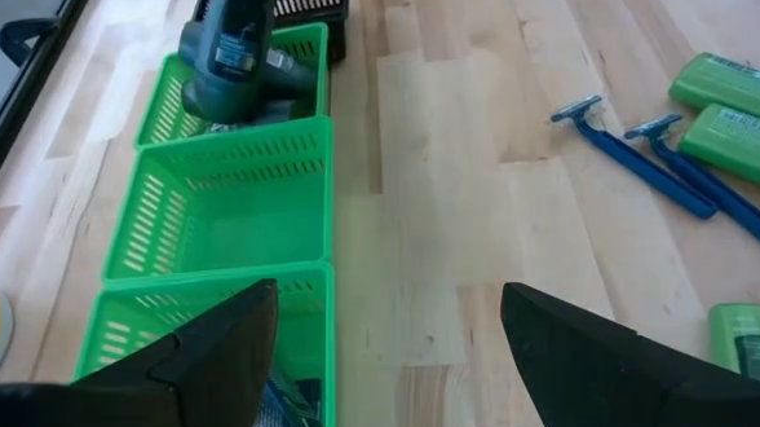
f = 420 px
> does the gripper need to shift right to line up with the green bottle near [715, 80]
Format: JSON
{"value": true}
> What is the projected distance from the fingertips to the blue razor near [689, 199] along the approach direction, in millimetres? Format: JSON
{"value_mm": 154}
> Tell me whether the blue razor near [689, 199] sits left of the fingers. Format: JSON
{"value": false}
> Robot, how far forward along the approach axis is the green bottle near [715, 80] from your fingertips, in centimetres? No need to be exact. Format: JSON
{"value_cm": 20}
